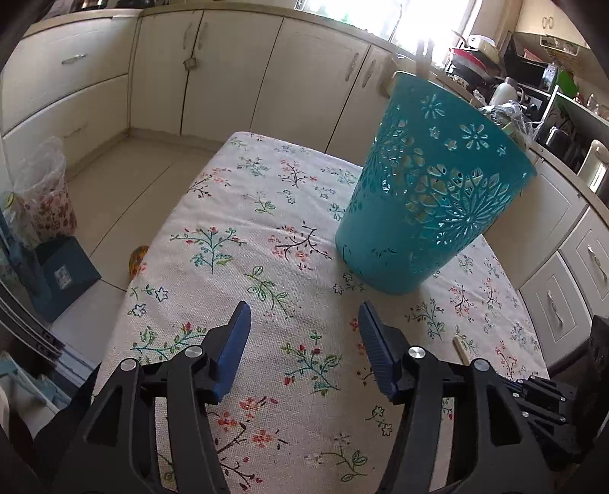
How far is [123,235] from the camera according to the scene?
607 mm

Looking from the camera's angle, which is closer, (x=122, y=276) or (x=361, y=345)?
(x=361, y=345)

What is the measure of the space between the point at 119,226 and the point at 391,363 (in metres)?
0.86

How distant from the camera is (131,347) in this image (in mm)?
96

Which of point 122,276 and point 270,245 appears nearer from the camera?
point 270,245

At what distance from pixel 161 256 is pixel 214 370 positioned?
10.9 centimetres

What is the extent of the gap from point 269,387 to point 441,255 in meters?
0.15

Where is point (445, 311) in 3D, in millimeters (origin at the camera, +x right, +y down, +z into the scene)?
(148, 67, 204)

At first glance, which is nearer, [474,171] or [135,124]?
[474,171]

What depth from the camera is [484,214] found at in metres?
0.12

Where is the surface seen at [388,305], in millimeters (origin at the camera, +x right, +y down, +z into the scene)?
(74, 51, 187)

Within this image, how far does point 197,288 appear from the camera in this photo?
14.1cm

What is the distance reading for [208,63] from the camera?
735 millimetres

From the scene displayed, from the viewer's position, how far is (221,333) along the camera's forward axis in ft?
0.29

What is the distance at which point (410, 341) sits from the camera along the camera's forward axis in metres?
0.17

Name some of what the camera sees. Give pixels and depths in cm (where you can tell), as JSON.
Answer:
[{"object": "floral tablecloth", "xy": [228, 266], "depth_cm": 16.2}, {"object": "blue box", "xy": [64, 273]}, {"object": "lined bin", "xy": [45, 197]}, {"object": "cluttered counter", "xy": [495, 76]}, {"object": "teal cut-out plastic basket", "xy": [430, 197], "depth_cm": 12.7}]

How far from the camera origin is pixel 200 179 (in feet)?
0.71

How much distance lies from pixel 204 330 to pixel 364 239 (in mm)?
133
